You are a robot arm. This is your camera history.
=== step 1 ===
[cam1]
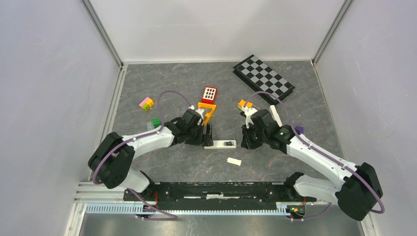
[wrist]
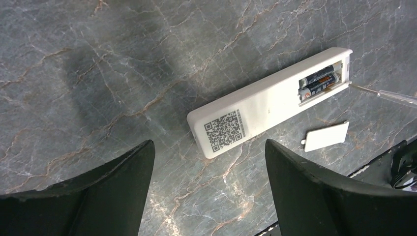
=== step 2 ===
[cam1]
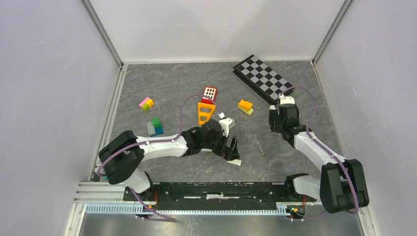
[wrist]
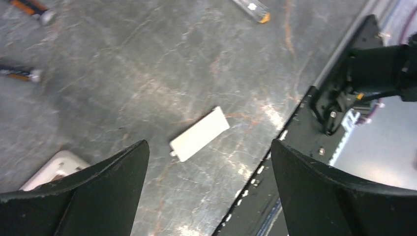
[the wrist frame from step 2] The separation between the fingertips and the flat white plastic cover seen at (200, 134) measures 58 millimetres.
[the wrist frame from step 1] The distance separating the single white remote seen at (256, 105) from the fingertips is 46 millimetres.
